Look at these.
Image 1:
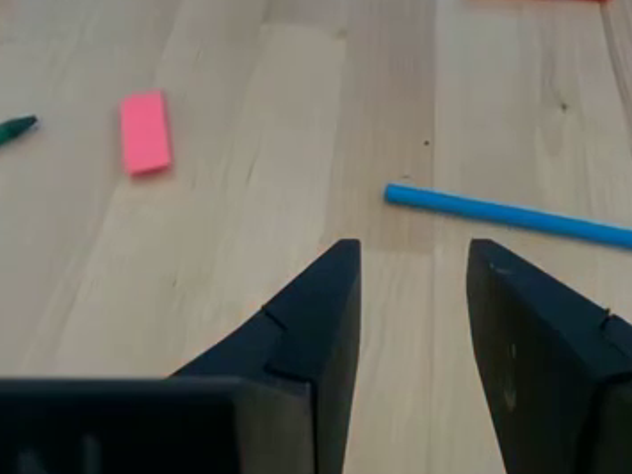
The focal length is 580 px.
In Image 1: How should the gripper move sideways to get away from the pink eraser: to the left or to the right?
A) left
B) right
B)
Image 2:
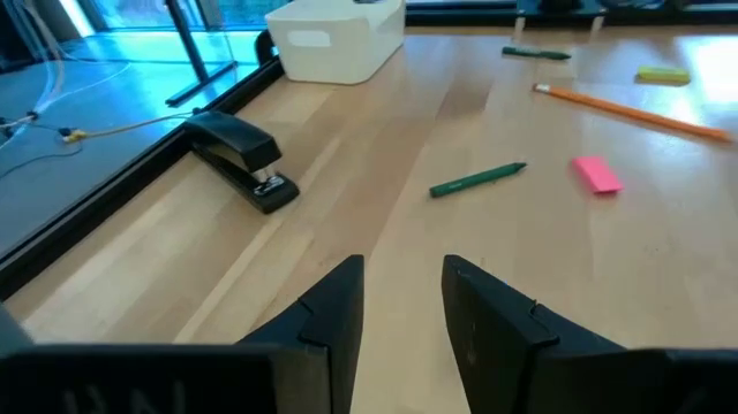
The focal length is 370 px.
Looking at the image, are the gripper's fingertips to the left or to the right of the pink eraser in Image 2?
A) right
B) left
B)
